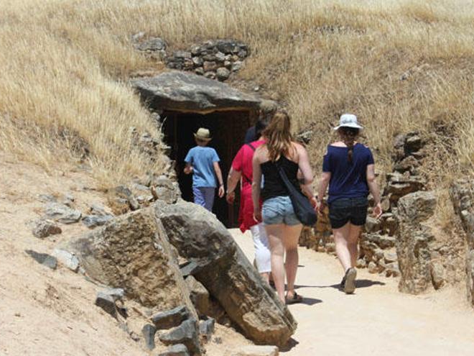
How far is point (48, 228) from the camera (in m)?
6.207
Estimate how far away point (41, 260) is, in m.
5.523
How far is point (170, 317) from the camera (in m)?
5.352
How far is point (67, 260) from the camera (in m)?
5.707
